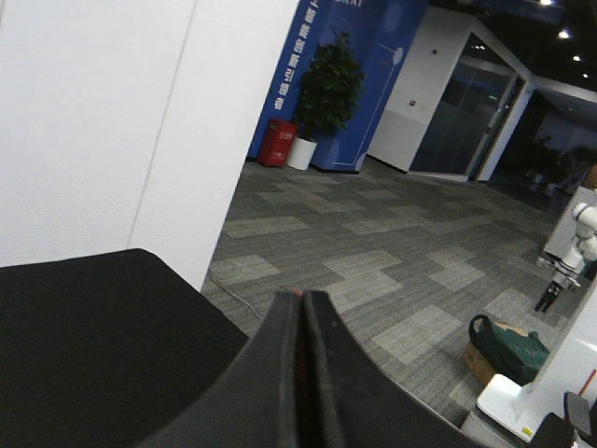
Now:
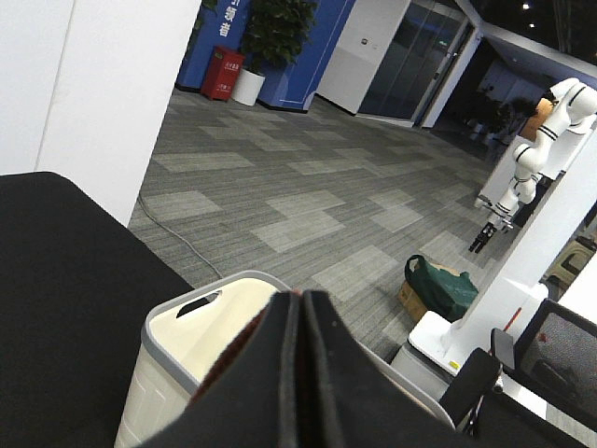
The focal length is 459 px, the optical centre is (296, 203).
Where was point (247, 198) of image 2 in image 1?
[305, 260]
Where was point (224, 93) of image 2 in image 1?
[279, 160]
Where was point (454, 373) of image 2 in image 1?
[527, 440]
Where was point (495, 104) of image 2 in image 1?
[554, 153]
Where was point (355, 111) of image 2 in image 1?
[407, 169]
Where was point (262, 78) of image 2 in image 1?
[314, 144]
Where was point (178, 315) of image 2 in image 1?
hidden
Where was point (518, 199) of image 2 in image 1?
[582, 256]
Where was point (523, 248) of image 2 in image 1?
[591, 307]
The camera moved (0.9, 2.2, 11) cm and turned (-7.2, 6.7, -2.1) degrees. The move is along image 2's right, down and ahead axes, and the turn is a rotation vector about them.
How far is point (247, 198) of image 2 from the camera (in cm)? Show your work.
Same point in image 1: (305, 260)
Lens distortion: small
With the camera's turn undone = (305, 260) rotated by (7.2, -6.7, 2.1) degrees = (250, 201)
Disparity in x = 250 - 247 = 3 px, too small to triangulate
Depth: about 319.8 cm
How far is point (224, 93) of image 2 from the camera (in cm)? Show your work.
Same point in image 1: (279, 160)
Lens distortion: small
With the camera's turn undone = (279, 160) rotated by (7.2, -6.7, 2.1) degrees = (227, 98)
Disparity in y = 98 - 93 = 5 px, too small to triangulate
Depth: about 518.5 cm
